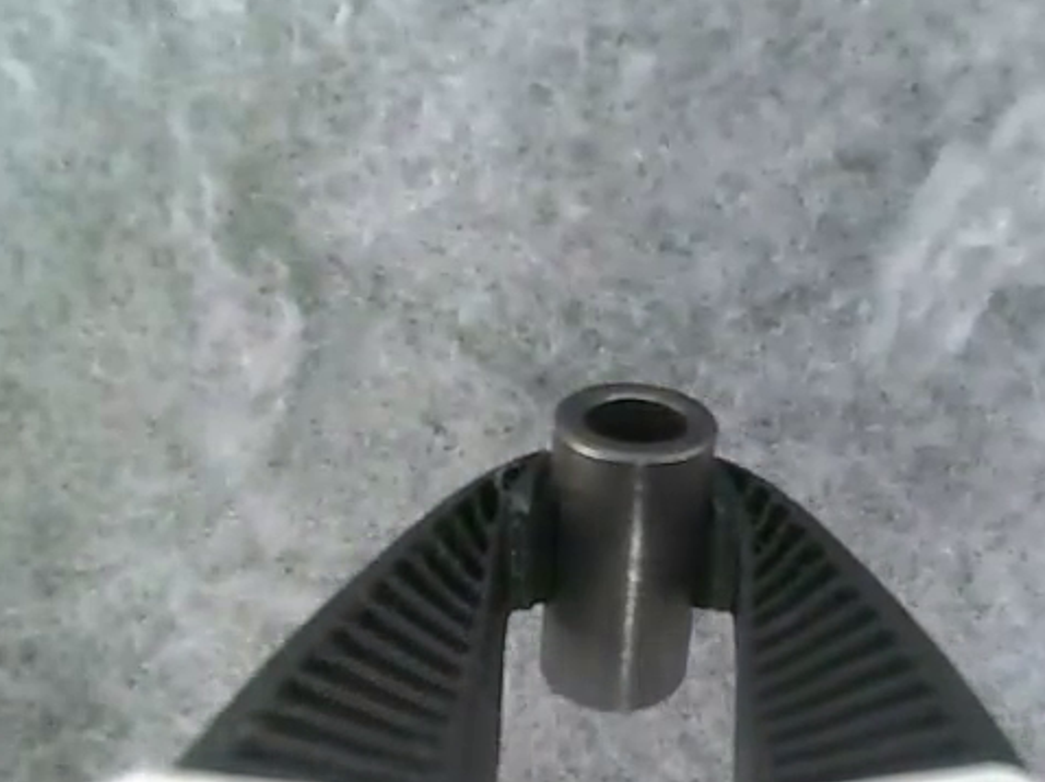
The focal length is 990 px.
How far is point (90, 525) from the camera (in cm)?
14.2
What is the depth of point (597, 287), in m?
0.134
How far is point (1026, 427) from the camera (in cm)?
13.3
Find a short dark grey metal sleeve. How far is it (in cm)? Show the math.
Position in the image: (626, 569)
Edge pixels: (616, 711), (638, 385)
Size in pixels = √((638 − 616)² + (711 − 385)²) = 327 px
Real size ≈ 3.9 cm
Depth = focal length × real size ÷ size in pixels = 990 × 3.9 ÷ 327 = 11.8 cm
